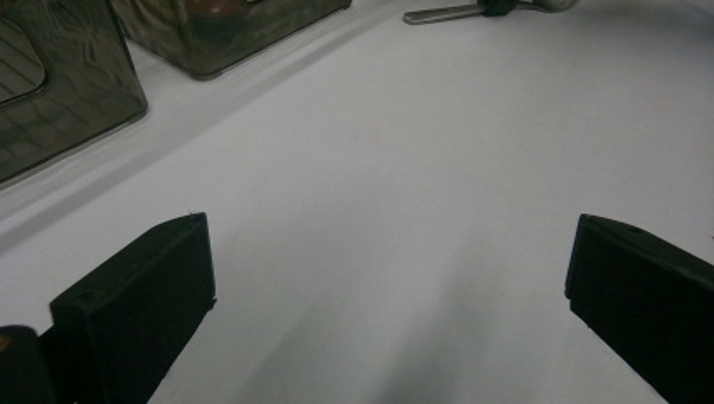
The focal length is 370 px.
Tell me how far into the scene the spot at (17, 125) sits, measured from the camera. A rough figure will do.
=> 14 centimetres
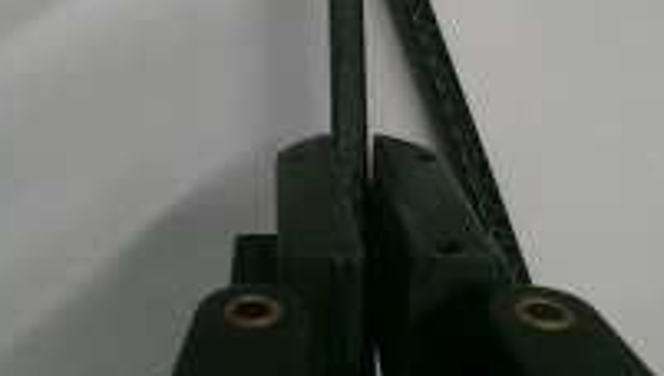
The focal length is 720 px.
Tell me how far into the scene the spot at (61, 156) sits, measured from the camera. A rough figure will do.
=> 12 centimetres
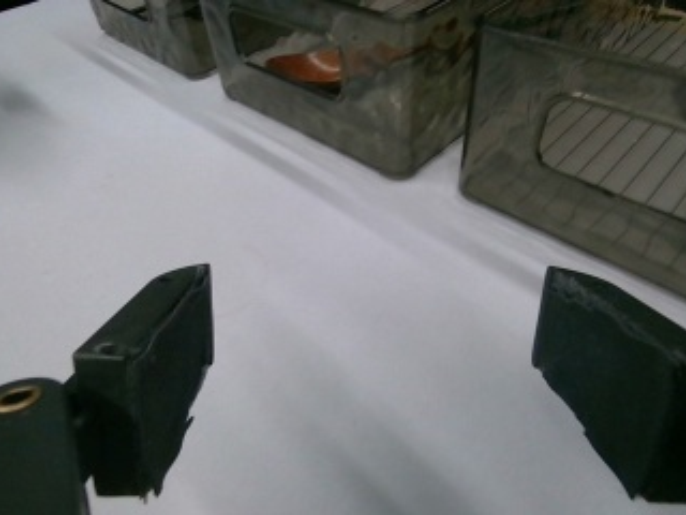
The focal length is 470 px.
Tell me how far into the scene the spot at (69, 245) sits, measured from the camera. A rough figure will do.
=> 21 centimetres
